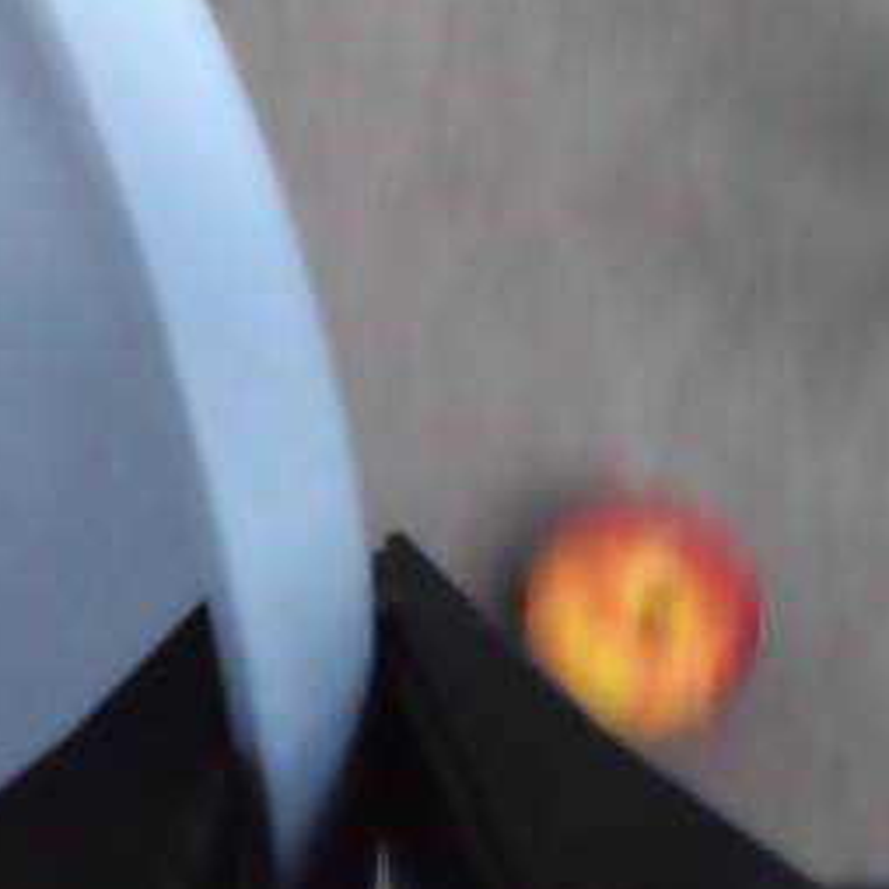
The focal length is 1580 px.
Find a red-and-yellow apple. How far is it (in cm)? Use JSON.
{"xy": [638, 617], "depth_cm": 52.9}
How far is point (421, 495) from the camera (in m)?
0.59
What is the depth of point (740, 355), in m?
0.62
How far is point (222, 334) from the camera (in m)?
0.10
